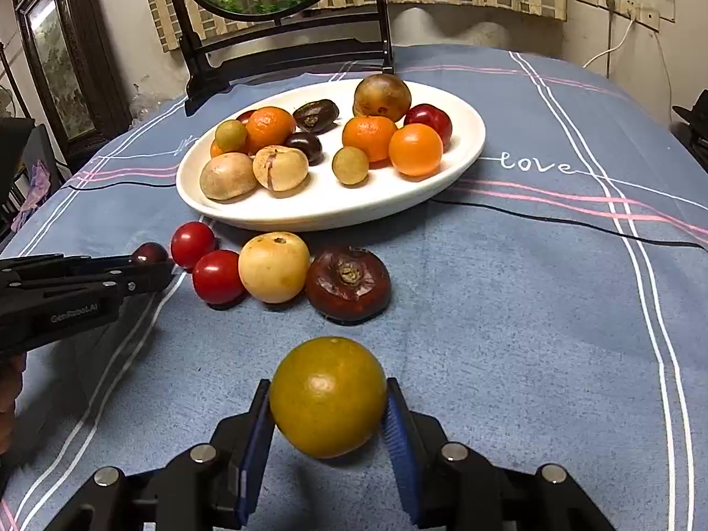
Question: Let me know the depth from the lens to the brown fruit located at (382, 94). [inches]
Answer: 8.6

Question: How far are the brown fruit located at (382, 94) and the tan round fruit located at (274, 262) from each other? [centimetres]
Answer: 16.2

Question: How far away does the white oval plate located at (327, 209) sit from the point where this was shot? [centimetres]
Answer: 17.3

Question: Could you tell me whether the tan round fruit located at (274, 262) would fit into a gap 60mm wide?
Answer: yes

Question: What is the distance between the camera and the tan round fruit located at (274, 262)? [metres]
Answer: 0.161

